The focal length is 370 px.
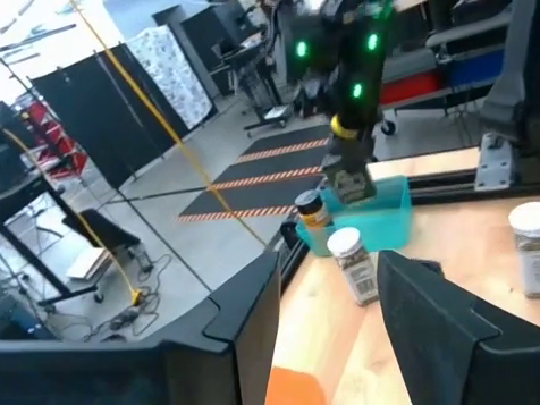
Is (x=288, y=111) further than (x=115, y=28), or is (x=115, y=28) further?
(x=115, y=28)

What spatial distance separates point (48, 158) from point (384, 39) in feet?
9.76

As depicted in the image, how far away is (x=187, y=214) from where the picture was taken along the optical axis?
3438 millimetres

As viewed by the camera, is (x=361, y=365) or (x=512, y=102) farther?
(x=512, y=102)

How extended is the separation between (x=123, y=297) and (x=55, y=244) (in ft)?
5.58

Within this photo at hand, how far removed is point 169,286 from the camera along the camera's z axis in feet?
8.31

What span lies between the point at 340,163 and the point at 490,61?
189.0cm

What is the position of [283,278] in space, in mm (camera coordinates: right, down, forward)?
(23, 130, 628)

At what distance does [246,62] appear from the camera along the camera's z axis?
421.5cm

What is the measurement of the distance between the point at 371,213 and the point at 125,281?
8.498 ft

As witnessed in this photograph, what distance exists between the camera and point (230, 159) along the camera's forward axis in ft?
13.91

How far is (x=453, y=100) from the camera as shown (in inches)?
96.77

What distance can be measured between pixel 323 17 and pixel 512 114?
295 millimetres

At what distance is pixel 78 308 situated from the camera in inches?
111.71

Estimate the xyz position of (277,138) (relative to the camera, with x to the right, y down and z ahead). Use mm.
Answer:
(88, -706, 4114)

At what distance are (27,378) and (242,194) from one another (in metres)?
3.24

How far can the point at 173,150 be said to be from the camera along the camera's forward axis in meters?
5.84

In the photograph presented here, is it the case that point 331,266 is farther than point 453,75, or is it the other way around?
point 453,75

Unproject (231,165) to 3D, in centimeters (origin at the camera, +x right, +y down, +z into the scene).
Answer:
(-40.8, -40.8, 406.6)

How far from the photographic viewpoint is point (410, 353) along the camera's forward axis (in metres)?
0.08

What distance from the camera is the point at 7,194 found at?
2477 millimetres

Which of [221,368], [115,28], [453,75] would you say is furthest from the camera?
[115,28]

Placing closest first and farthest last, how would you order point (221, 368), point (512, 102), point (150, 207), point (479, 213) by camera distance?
point (221, 368)
point (512, 102)
point (479, 213)
point (150, 207)
